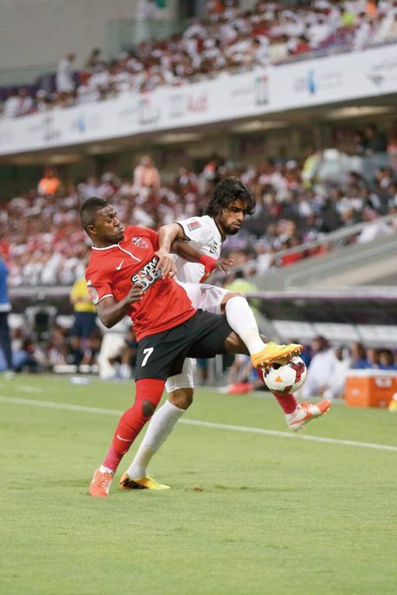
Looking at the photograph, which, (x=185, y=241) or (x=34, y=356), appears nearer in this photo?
(x=185, y=241)

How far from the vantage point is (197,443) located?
1150cm

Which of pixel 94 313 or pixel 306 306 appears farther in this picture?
pixel 94 313

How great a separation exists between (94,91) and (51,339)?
1450 cm

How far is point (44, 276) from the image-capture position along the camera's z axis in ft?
104

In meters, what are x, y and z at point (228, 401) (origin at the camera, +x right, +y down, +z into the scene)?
(0.39, 1.37, 16.84)

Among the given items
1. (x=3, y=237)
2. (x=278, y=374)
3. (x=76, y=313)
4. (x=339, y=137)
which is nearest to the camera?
(x=278, y=374)

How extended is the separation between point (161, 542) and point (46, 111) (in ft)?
119

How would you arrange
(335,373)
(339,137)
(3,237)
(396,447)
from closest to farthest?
(396,447) < (335,373) < (339,137) < (3,237)

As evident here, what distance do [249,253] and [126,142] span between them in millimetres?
16586

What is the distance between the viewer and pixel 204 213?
8.27m

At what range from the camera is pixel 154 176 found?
35.3 meters

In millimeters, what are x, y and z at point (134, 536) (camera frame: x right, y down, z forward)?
(-298, 1118, 6000)

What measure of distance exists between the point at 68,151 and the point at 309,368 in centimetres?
2769

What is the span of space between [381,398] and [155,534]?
10544mm

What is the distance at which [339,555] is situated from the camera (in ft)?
17.9

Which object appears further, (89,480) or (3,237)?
(3,237)

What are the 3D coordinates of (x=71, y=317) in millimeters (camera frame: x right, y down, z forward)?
(-2744, 435, 27750)

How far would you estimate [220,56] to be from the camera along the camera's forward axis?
3331cm

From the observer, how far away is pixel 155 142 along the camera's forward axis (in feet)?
134

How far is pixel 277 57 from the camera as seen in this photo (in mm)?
29547

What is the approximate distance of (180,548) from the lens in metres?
5.65

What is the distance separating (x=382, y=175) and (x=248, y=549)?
1910cm
